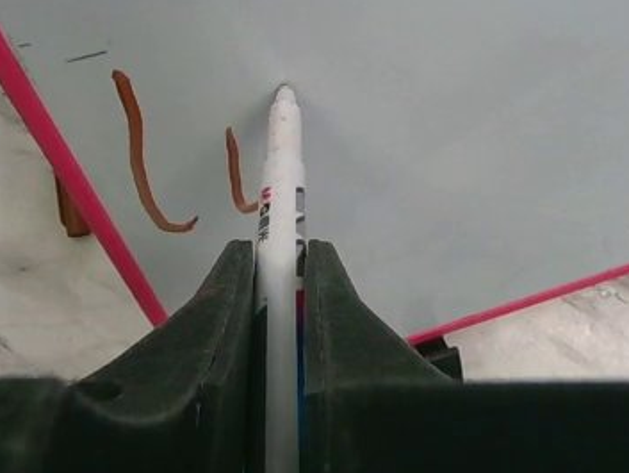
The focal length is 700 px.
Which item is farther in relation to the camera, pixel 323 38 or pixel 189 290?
pixel 189 290

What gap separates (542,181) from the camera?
24.0 cm

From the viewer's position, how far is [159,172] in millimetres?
189

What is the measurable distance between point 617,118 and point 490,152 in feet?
0.147

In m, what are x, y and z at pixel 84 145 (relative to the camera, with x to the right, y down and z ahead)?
(-0.058, -0.023, 0.174)

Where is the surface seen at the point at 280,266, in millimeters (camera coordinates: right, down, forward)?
(-6, 5, 132)

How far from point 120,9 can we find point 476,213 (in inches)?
5.66

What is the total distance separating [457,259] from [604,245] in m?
0.069

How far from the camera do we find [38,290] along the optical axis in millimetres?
323

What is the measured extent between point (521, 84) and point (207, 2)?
9.7 cm

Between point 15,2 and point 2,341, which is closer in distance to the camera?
point 15,2

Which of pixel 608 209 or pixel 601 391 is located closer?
pixel 601 391

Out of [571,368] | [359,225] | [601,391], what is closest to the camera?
[601,391]

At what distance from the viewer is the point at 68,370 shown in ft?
1.048

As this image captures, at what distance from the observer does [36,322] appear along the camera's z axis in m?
0.321

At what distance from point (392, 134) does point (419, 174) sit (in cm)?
2.2

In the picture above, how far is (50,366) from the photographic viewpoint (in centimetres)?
32.0

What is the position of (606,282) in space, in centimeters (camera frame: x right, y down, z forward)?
(13.4, 2.1, 32.3)

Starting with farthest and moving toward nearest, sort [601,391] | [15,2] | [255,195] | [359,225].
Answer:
[359,225], [255,195], [15,2], [601,391]

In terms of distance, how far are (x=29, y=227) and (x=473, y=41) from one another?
231 mm

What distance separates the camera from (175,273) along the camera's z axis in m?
0.227

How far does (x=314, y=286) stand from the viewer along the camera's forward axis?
11.7cm

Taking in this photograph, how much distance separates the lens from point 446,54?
0.184 m
